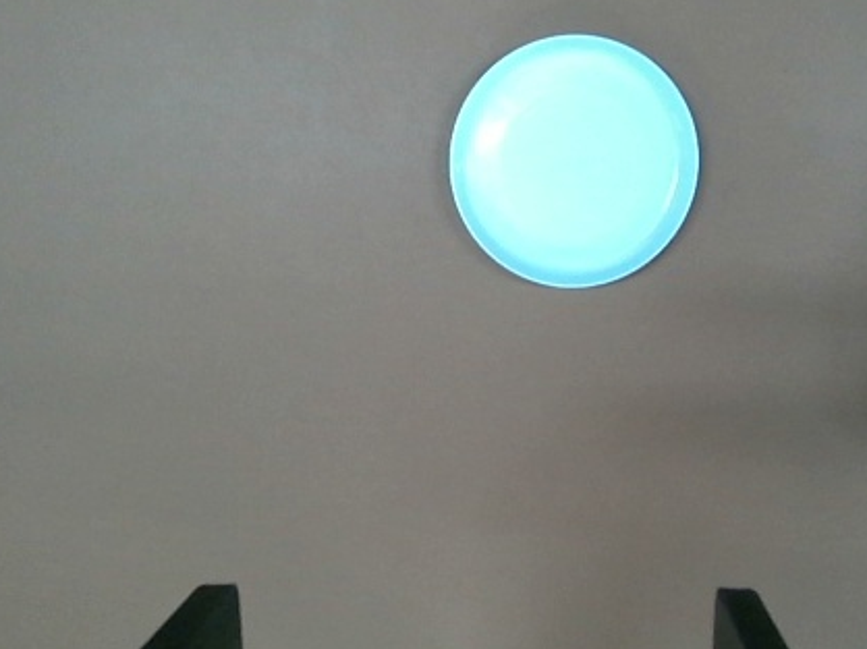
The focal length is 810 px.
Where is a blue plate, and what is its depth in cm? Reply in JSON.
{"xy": [573, 139], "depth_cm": 60.7}
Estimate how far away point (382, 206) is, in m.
0.63
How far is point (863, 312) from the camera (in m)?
0.62
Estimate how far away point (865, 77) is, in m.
0.60
